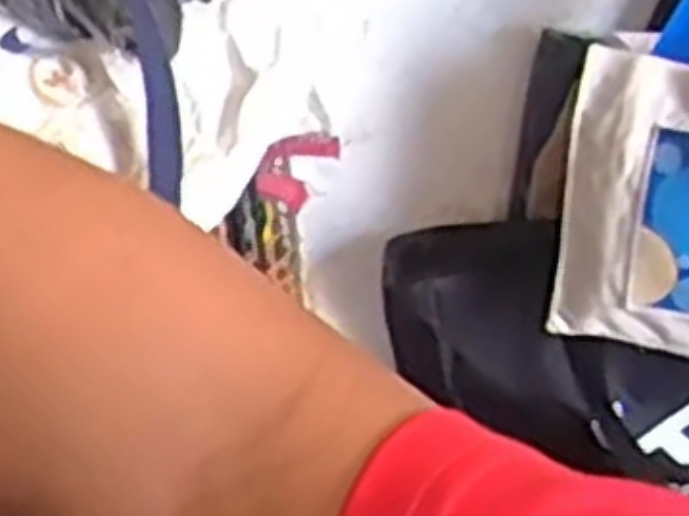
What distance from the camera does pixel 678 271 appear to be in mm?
1035

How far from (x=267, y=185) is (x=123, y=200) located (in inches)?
32.21

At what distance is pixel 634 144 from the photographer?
3.433ft

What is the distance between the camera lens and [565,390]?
4.047 feet

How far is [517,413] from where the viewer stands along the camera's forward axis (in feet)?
4.228

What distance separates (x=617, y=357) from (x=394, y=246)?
226mm

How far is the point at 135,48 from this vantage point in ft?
2.512

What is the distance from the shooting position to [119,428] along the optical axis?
0.855 feet

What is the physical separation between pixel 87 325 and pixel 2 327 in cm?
1.6

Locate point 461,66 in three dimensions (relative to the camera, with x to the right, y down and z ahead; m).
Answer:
(0.107, -0.177, 1.195)

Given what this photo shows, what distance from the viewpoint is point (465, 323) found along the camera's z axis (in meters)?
1.221

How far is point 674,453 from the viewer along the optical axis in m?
1.230

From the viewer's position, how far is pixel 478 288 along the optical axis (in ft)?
3.877

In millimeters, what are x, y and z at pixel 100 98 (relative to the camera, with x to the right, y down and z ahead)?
(-151, -99, 808)

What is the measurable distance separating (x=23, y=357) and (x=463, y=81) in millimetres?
979

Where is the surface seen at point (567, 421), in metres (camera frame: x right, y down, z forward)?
(0.211, 0.154, 1.260)
